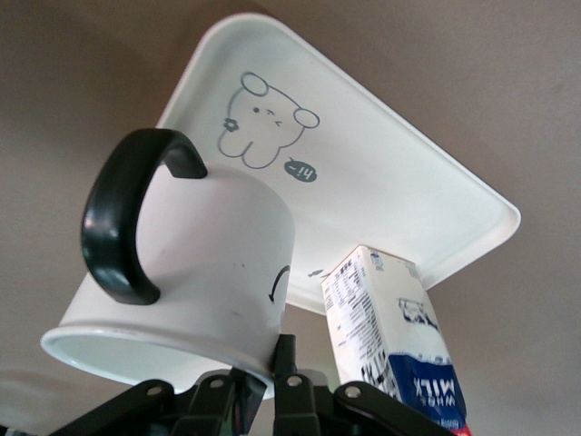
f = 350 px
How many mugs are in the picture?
One mug
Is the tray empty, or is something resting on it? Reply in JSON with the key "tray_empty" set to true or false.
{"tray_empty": false}
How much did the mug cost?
The photo doesn't show what the mug cost, so I can't tell.
Roughly how far is the cup @ (210, 263) from the tray @ (381, 173) in the actual scene?
About 18.8cm
